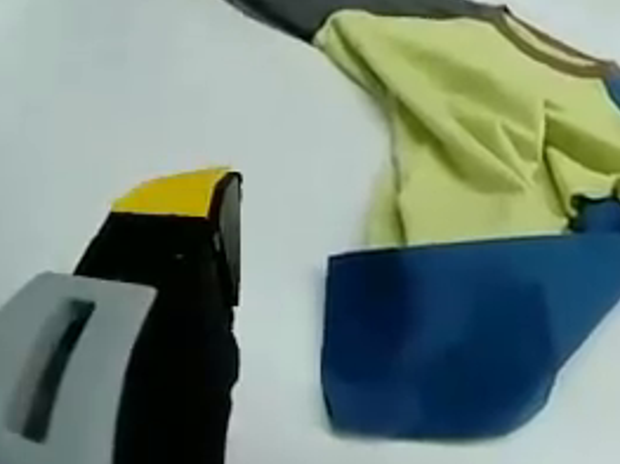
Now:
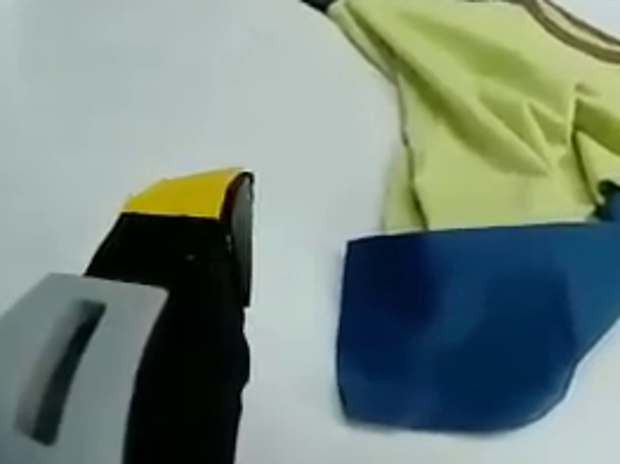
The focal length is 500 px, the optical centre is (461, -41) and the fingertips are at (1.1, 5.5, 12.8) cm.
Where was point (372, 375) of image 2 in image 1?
[357, 386]
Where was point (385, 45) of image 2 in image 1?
[365, 65]
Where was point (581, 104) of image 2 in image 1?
[550, 120]
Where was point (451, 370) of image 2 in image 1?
[434, 381]
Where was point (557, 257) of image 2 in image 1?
[533, 270]
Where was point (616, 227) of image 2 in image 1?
[590, 239]
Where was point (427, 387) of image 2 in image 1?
[411, 397]
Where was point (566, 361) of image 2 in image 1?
[546, 371]
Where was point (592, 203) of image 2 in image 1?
[566, 216]
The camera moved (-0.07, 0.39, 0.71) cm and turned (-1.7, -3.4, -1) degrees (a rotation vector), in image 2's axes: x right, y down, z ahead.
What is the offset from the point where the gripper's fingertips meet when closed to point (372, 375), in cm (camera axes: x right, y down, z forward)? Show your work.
Match in image 1: (357, 386)
Lens distortion: too large to triangulate
Depth ≈ 14.1 cm
Right of the camera ≈ -3.5 cm
Down from the camera ≈ 16.1 cm
Offset = (right, down, depth) − fingertips = (-3.5, 16.1, 14.1) − (1.1, 5.5, 12.8) = (-4.6, 10.6, 1.3) cm
Would closing now pinch that exact spot? no
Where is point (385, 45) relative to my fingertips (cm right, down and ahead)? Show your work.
Match in image 1: (365, 65)
Lens distortion: small
With the camera's turn undone = (365, 65) rotated by (1.7, 3.4, 1) degrees = (394, 47)
Parallax in x = 394 − 385 = 9 px, too small to triangulate
Depth ≈ 34.2 cm
Right of the camera ≈ -5.3 cm
Down from the camera ≈ 6.0 cm
Offset = (right, down, depth) − fingertips = (-5.3, 6.0, 34.2) − (1.1, 5.5, 12.8) = (-6.4, 0.5, 21.4) cm
Would closing now pinch that exact spot? no
